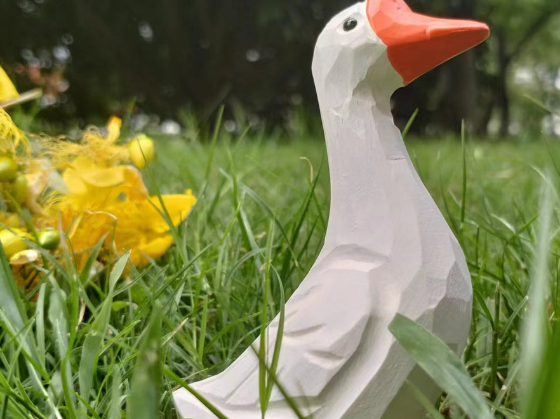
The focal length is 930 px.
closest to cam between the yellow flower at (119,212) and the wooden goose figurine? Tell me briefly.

The wooden goose figurine sits closer.

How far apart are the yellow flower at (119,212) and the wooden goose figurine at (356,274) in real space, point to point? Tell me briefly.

I'd say 4.1 in.

